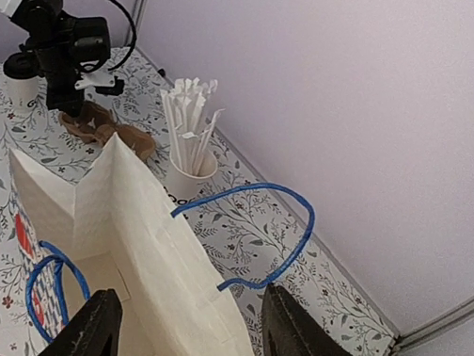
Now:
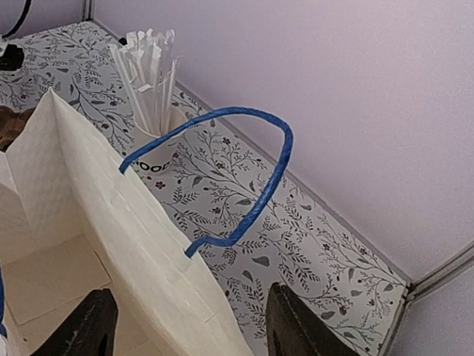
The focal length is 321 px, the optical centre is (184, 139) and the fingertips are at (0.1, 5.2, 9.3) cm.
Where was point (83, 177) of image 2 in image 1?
[131, 211]
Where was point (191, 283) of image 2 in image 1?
[217, 311]
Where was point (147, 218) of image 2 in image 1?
[188, 256]
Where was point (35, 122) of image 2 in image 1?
[99, 160]
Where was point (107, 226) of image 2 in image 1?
[147, 254]
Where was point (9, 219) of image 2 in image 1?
[56, 235]
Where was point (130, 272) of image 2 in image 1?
[159, 295]
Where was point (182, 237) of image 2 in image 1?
[218, 275]
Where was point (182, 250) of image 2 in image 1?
[215, 285]
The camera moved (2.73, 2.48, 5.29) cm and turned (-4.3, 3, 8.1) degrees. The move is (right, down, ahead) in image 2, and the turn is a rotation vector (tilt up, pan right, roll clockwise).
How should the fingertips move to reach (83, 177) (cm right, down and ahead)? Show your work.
In image 1: (131, 211)
Lens distortion: too large to triangulate
Depth by eye ≈ 28.1 cm
Right of the camera ≈ -9.3 cm
Down from the camera ≈ 3.5 cm
Offset = (right, down, depth) - fingertips = (-9.3, 3.5, 28.1) - (0.1, 5.2, 9.3) = (-9.4, -1.7, 18.8) cm
Between the fingers? no
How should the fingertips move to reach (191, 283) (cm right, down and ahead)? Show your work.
In image 1: (217, 311)
Lens distortion: too large to triangulate
Depth by eye ≈ 18.9 cm
Right of the camera ≈ 0.4 cm
Down from the camera ≈ 9.2 cm
Offset = (right, down, depth) - fingertips = (0.4, 9.2, 18.9) - (0.1, 5.2, 9.3) = (0.3, 4.0, 9.6) cm
Between the fingers? no
